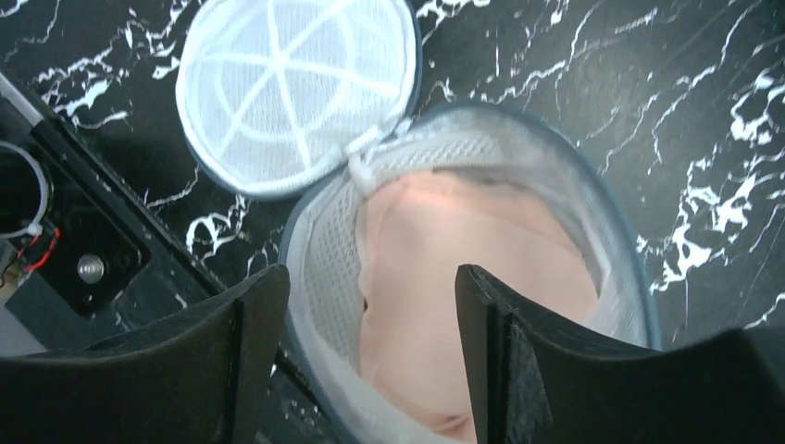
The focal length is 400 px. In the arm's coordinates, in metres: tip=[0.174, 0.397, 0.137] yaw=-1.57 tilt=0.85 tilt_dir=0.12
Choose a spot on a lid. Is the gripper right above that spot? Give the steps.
Lid: pixel (295, 88)
Spot straight below the gripper: (395, 249)
Error right in the image ≈ -0.064 m
Error up in the image ≈ 0.099 m
Image right, in the arm's axes = (cos(yaw), sin(yaw)) = (cos(-1.57), sin(-1.57)) = (0.001, -1.000)
Image up, in the arm's axes = (-sin(yaw), cos(yaw)) = (1.000, 0.001)
Move = error right × image right + error up × image up = -0.064 × (0.001, -1.000) + 0.099 × (1.000, 0.001) = (0.099, 0.064) m
Goal = tip + move = (0.174, 0.397) + (0.099, 0.064) = (0.273, 0.461) m
Distance to move = √(0.099² + 0.064²) = 0.118 m
Lined up (within 0.02 m)? 0.118 ≥ 0.02, so no
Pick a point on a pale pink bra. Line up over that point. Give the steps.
Pale pink bra: pixel (421, 268)
Spot straight below the gripper: (395, 249)
Error right in the image ≈ 0.015 m
Error up in the image ≈ -0.012 m
Image right, in the arm's axes = (cos(yaw), sin(yaw)) = (cos(-1.57), sin(-1.57)) = (0.001, -1.000)
Image up, in the arm's axes = (-sin(yaw), cos(yaw)) = (1.000, 0.001)
Move = error right × image right + error up × image up = 0.015 × (0.001, -1.000) + (-0.012) × (1.000, 0.001) = (-0.012, -0.015) m
Goal = tip + move = (0.174, 0.397) + (-0.012, -0.015) = (0.162, 0.382) m
Distance to move = √((-0.012)² + (-0.015)²) = 0.019 m
Already lined up (within 0.02 m)? 0.019 < 0.02, so yes
